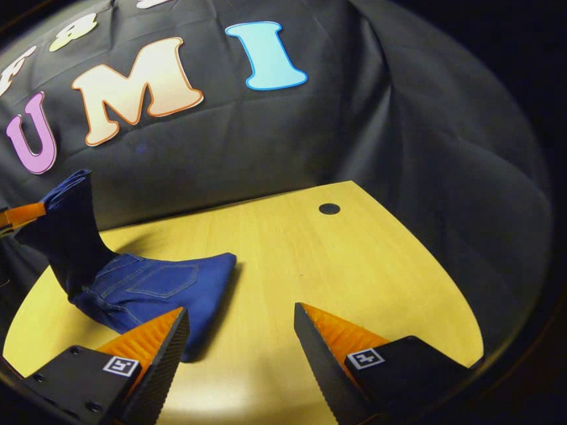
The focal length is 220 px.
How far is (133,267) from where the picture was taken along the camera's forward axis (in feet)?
1.17

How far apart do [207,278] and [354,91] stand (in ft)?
2.32

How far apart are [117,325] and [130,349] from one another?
291 millimetres

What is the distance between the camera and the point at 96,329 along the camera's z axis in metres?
0.21

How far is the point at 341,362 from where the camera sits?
2.79 inches

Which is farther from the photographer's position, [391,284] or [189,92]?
[189,92]

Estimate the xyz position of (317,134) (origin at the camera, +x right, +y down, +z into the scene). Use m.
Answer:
(0.110, -0.259, 0.585)

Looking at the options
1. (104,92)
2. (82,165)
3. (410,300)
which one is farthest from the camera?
(82,165)

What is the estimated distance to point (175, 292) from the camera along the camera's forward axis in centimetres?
29.2

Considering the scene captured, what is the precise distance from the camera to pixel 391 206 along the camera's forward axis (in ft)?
2.83

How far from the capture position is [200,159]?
522 millimetres

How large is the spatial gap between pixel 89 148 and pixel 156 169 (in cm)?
23.7

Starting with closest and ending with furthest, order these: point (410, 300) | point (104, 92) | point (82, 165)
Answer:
point (410, 300), point (104, 92), point (82, 165)

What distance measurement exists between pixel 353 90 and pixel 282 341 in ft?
2.42

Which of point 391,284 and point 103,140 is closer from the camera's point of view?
point 391,284

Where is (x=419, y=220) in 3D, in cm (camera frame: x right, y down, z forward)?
(58.1, 2.8, 76.1)

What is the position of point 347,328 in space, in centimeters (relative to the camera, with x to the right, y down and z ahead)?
(4.2, 7.6, 10.4)

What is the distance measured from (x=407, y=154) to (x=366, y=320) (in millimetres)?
723

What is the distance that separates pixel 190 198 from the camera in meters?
0.58

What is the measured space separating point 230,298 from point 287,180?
0.43m

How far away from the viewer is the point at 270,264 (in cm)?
38.9

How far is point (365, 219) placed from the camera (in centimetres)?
48.8
